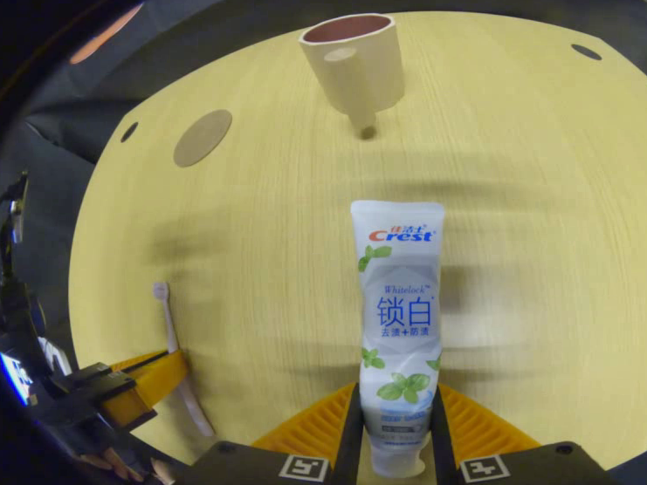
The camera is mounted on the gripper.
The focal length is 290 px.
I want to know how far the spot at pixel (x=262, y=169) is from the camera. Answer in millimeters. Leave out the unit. 218
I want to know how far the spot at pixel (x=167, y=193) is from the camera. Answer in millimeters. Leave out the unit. 266
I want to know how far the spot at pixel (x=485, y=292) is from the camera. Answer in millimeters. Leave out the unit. 137
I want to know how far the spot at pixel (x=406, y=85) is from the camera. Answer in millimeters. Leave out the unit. 203
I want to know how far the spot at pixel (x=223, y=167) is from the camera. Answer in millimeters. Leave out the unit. 237
